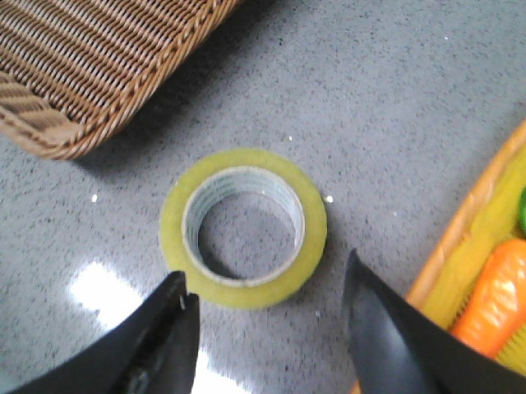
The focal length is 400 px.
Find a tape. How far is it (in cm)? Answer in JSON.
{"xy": [223, 174], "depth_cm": 28.0}
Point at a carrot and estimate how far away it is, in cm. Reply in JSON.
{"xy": [494, 315], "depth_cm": 25.6}
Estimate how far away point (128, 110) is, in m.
0.275
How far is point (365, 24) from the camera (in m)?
0.374
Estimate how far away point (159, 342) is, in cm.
8.4
